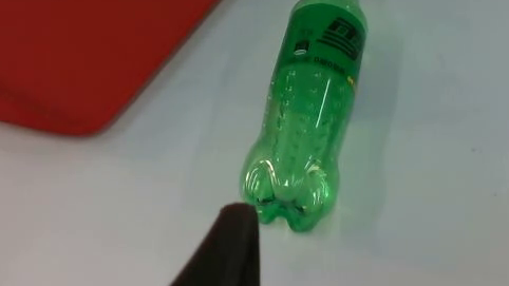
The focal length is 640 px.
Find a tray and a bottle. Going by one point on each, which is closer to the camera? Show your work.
Tray: at (56, 48), depth ≈ 53.3 cm
Bottle: at (290, 169), depth ≈ 40.2 cm
Depths: 40.2 < 53.3
Closer: bottle
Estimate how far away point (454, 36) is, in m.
0.528
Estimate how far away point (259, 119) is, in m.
0.482
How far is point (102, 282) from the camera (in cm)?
40.7
